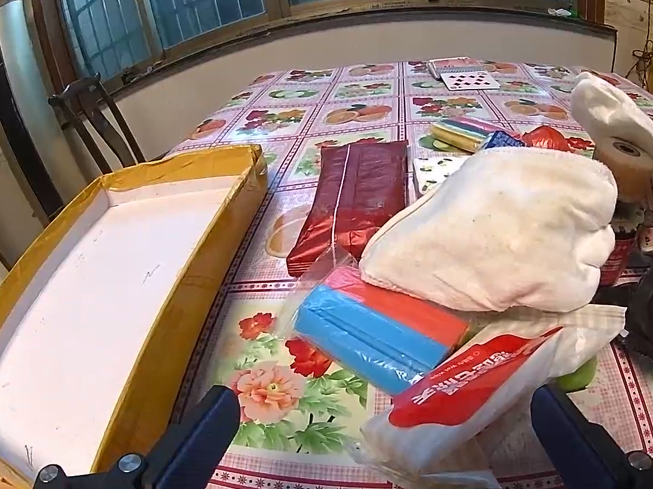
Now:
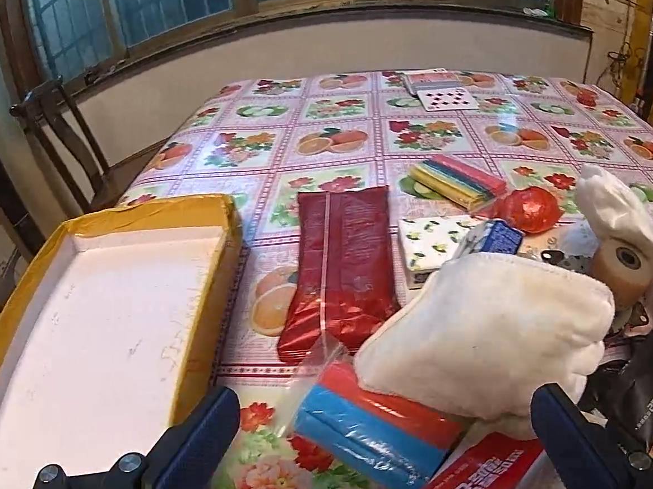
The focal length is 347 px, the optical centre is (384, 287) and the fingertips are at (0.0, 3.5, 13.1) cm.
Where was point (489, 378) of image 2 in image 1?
[491, 253]
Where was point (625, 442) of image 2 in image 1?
out of view
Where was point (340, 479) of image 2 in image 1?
[335, 385]
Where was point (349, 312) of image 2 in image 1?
[359, 225]
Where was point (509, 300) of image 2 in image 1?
[508, 180]
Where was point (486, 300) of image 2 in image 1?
[486, 183]
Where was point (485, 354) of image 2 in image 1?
[485, 227]
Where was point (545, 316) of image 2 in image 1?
[545, 191]
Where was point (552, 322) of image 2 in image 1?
[551, 195]
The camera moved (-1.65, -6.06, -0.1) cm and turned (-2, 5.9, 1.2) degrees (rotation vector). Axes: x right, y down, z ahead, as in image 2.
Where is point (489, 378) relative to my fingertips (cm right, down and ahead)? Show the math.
In image 1: (491, 253)
Lens distortion: small
Without the rotation = (491, 253) rotated by (2, -5.9, -1.2) degrees = (452, 240)
Parallax in y = 240 − 378 = -138 px
Pixels from centre = 240 − 287 = -47 px
Depth = (focal length × move down − pixels from centre × move ahead) ÷ parallax = (347 × (-6.06) − (-47) × (-0.1)) ÷ (-138) = (-2102.82 − 4.7) ÷ (-138) = -2107.52 ÷ (-138) = 15.3 cm
Right of the camera ≈ 4.9 cm
Down from the camera ≈ 4.2 cm
From the fingertips = (right, down, depth) − fingertips = (4.9, 4.2, 15.3) − (0.0, 3.5, 13.1) = (4.9, 0.7, 2.2) cm
Between the fingers? no
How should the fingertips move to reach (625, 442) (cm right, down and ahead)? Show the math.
In image 1: out of view, so can't triangulate
Depth by eye ≈ 14.4 cm
Right of the camera ≈ 13.5 cm
Down from the camera ≈ 8.7 cm
From the fingertips = (right, down, depth) − fingertips = (13.5, 8.7, 14.4) − (0.0, 3.5, 13.1) = (13.5, 5.2, 1.3) cm
Between the fingers? no
